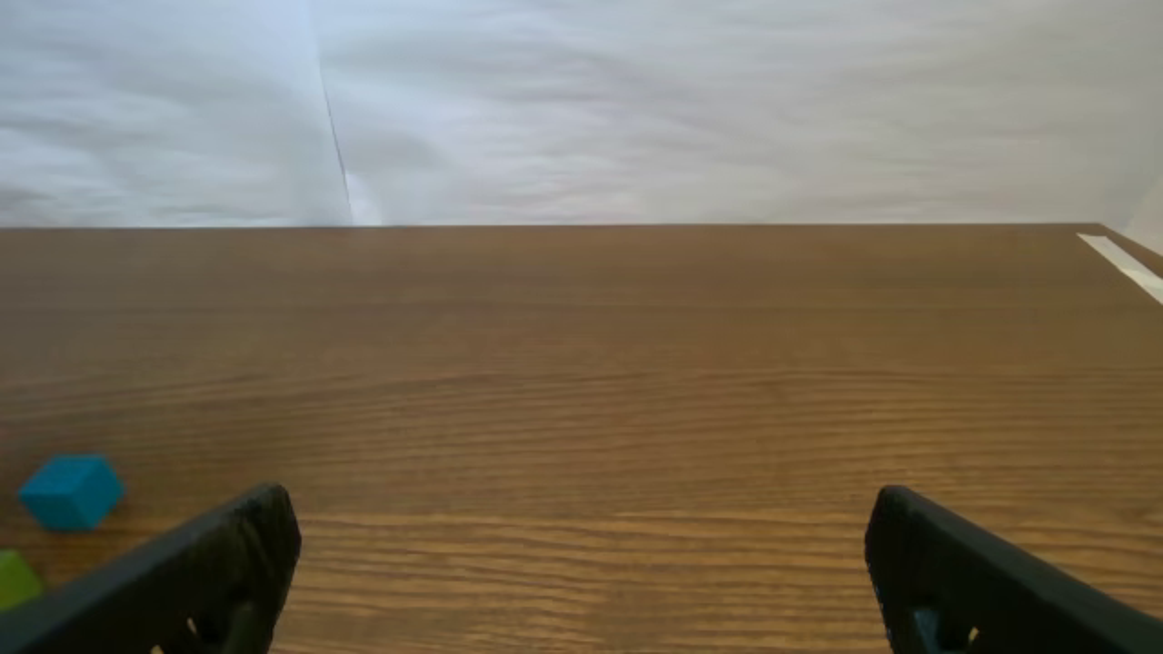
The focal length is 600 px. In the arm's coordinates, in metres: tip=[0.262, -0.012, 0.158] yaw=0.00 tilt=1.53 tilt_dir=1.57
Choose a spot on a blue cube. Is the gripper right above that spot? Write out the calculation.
Blue cube: at (69, 493)
Going straight down, the gripper lands: below the picture
Offset right in the picture: about -0.257 m
Offset up in the picture: about 0.138 m
Picture right, in the arm's axes = (cos(yaw), sin(yaw)) = (cos(0.00), sin(0.00)) = (1.000, 0.000)
Picture up, in the arm's axes = (-sin(yaw), cos(yaw)) = (0.000, 1.000)
Move = offset right * picture right + offset up * picture up = -0.257 * (1.000, 0.000) + 0.138 * (0.000, 1.000) = (-0.257, 0.138) m
New position = tip + move = (0.262, -0.012) + (-0.257, 0.138) = (0.005, 0.126) m
Distance to move = sqrt((-0.257)^2 + 0.138^2) = 0.292 m
Lined up (within 0.02 m)? 0.292 >= 0.02, so no
